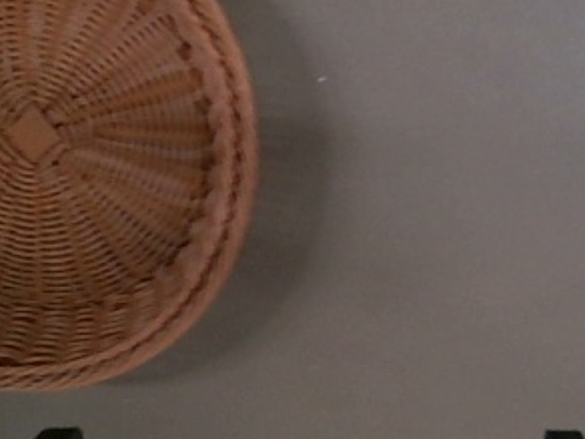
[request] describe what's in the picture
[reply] A round brown wicker basket, partly cut off at the left, sits on a plain grey surface with dark gripper tips just visible at the bottom corners.
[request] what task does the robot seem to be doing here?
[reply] Unclear, maybe picking or placing with a basket
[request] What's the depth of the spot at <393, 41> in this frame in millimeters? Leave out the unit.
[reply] 442
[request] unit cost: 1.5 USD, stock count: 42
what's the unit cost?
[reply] The unit cost is 1.5 USD.
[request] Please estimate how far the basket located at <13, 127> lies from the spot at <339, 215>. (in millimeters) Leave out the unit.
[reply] 202
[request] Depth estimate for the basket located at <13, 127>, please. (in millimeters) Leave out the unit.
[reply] 482
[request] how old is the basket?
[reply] Can't tell its age from the photo.
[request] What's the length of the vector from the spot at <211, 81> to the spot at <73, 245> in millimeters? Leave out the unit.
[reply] 142
